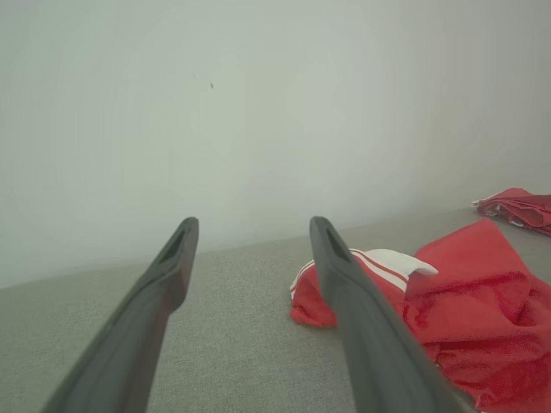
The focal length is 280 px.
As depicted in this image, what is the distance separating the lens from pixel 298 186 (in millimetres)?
617

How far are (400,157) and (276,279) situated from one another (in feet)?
1.518

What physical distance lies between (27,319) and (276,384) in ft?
1.044

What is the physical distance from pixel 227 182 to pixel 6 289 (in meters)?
0.407

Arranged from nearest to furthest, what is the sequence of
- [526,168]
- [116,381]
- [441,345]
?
[116,381], [441,345], [526,168]

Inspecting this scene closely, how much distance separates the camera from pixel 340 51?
542 mm

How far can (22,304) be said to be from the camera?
13.10 inches

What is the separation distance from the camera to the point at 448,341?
9.55 inches

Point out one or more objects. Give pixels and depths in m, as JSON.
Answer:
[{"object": "pale wall", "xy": [112, 115], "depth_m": 0.456}]

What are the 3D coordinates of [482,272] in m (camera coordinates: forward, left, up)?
(0.307, -0.220, -0.070)

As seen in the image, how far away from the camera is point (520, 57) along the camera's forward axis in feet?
2.185

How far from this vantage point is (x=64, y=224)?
48.8cm

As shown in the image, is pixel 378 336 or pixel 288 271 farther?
pixel 288 271

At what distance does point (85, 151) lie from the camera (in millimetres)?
460

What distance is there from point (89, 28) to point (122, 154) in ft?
0.654

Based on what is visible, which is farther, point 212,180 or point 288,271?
point 212,180

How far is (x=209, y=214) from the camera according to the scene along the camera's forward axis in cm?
57.6

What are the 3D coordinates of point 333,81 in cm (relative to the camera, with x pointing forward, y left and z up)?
(55.8, -11.1, 24.2)
